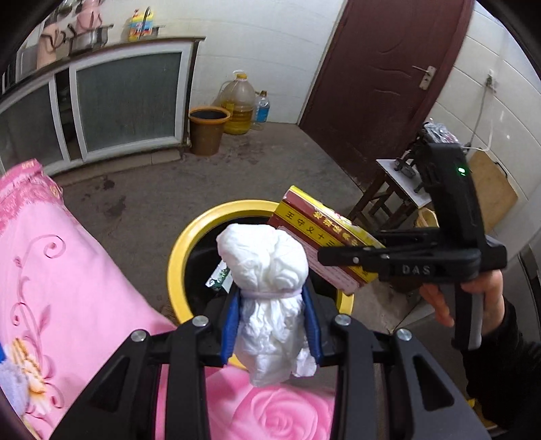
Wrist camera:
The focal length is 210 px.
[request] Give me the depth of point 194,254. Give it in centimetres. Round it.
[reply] about 30 centimetres
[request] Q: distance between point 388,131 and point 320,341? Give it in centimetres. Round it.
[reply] about 148 centimetres
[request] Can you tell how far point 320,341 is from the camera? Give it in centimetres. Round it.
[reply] about 7 centimetres
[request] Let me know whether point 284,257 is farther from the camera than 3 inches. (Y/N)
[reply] Y
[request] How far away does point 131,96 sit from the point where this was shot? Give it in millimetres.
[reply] about 672 millimetres
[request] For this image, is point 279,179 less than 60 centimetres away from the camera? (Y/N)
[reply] N
